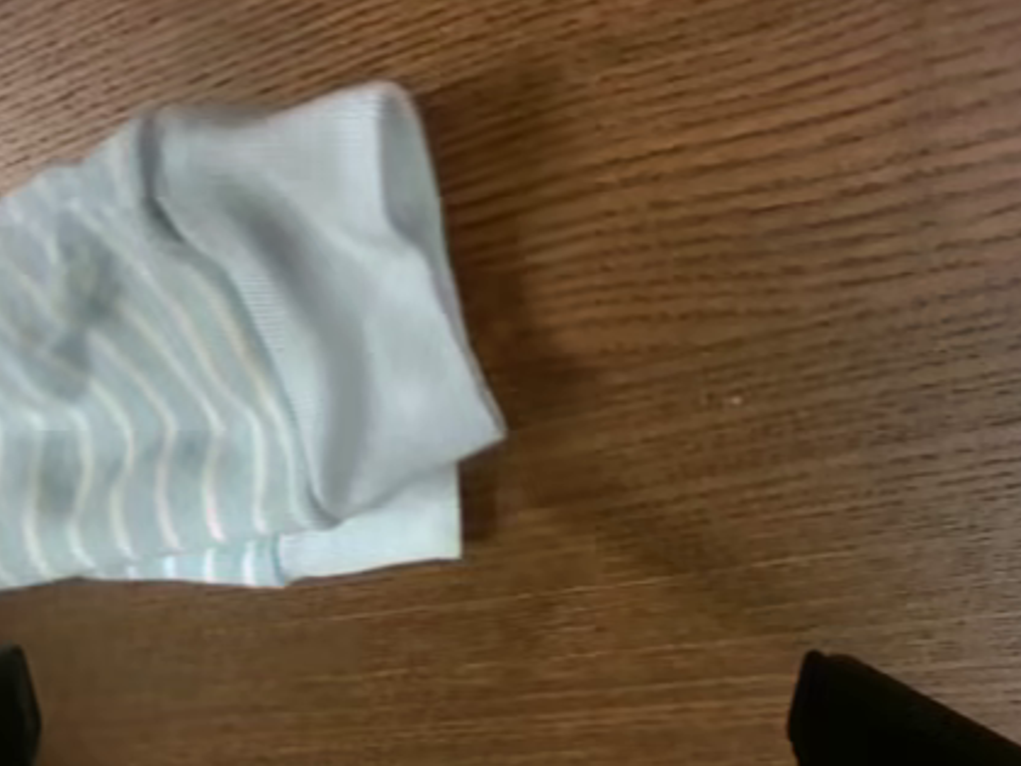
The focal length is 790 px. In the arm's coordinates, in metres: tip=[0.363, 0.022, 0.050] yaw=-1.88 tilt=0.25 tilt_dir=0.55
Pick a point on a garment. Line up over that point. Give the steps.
Garment: pixel (125, 378)
Going straight down, the gripper lands at: (494, 497)
Offset right in the image: about -0.076 m
Offset up in the image: about 0.021 m
Image right, in the arm's axes = (cos(yaw), sin(yaw)) = (cos(-1.88), sin(-1.88)) = (-0.304, -0.953)
Image up, in the arm's axes = (-sin(yaw), cos(yaw)) = (0.953, -0.304)
Move = offset right * image right + offset up * image up = -0.076 * (-0.304, -0.953) + 0.021 * (0.953, -0.304) = (0.043, 0.066) m
Target = tip + move = (0.363, 0.022) + (0.043, 0.066) = (0.406, 0.088) m
Distance to move = sqrt(0.043^2 + 0.066^2) = 0.079 m
Lined up to begin with (within 0.02 m)? 0.079 >= 0.02, so no
